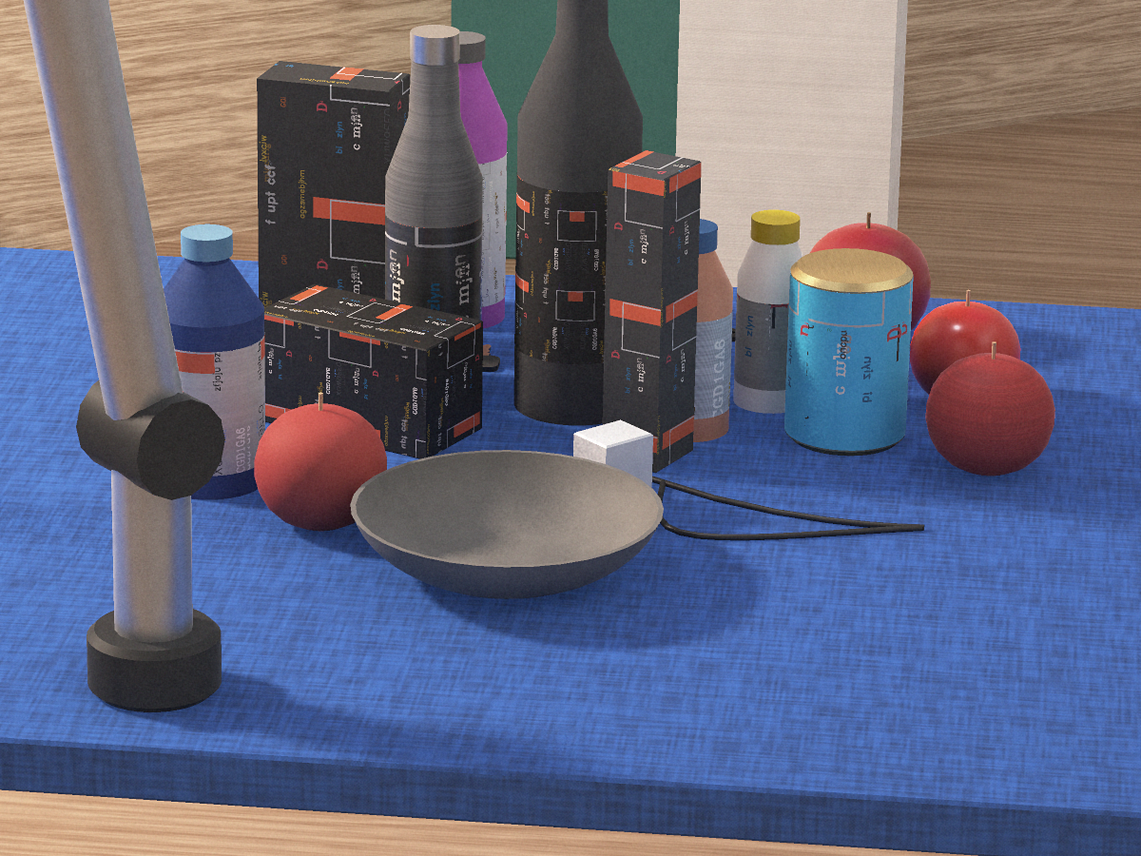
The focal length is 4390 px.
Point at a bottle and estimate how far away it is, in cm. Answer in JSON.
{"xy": [764, 312], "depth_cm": 269.5}
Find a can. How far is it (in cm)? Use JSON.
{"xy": [848, 351], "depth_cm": 262.4}
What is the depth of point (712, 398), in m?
2.66
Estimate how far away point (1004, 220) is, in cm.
537.9
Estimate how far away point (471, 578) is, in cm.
239.1
